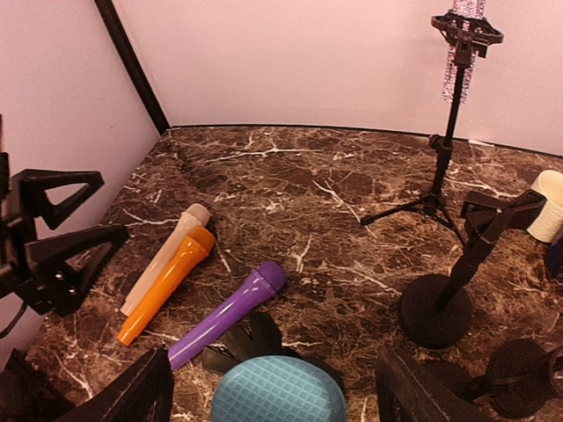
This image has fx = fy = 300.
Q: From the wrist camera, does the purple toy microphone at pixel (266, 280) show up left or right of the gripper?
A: left
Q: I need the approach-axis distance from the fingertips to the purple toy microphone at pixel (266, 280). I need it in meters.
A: 0.261
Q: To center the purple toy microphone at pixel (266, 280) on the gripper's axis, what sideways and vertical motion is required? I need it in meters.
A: 0.010 left, 0.171 down
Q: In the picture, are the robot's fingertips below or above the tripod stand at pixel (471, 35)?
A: below
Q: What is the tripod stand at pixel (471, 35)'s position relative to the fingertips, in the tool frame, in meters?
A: 0.203 right, 0.153 up, 0.222 forward
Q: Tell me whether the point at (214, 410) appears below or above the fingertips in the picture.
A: below
